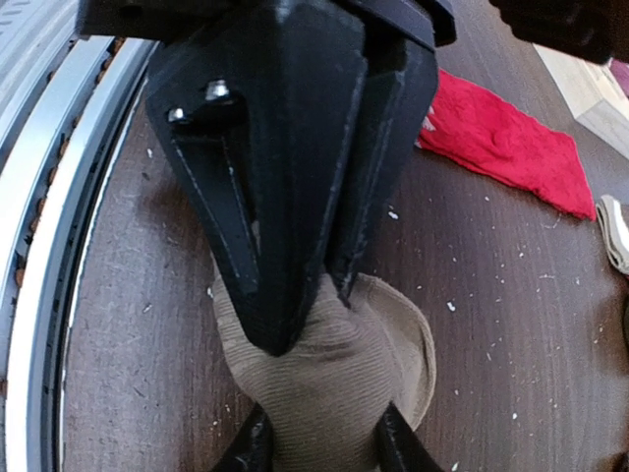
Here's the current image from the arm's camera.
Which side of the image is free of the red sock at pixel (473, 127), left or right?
left

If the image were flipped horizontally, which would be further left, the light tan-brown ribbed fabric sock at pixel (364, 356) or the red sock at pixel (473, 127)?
the red sock

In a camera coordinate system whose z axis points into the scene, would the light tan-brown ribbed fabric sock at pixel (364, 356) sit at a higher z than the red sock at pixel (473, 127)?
no

